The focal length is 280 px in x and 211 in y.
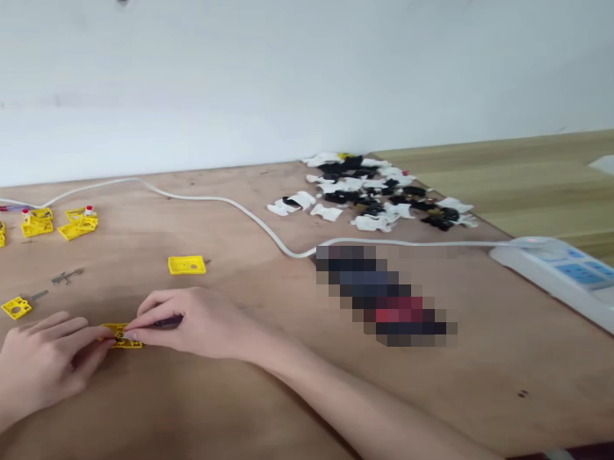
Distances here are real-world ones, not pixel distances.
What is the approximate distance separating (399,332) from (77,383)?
351mm

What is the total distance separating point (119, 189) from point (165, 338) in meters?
0.39

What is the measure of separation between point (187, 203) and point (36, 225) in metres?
0.26

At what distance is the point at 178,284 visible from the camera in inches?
13.59

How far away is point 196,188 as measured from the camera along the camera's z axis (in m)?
0.53

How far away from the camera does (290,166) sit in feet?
2.22

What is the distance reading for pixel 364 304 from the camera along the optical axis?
1.337ft

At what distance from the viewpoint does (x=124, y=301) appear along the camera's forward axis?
0.29 metres

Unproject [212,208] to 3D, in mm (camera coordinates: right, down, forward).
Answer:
(-138, -55, 492)

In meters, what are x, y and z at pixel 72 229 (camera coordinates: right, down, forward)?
(-0.318, -0.016, 0.334)

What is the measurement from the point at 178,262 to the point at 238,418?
0.24 metres

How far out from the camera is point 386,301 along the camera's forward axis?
420mm

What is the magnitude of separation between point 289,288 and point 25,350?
33.3 cm

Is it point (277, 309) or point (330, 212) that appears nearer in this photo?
point (277, 309)

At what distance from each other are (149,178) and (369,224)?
1.265 feet

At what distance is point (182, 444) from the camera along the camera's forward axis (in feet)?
0.69

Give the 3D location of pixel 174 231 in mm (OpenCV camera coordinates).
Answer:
(-179, -5, 420)

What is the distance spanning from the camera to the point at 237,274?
396mm

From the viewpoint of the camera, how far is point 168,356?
0.27 metres
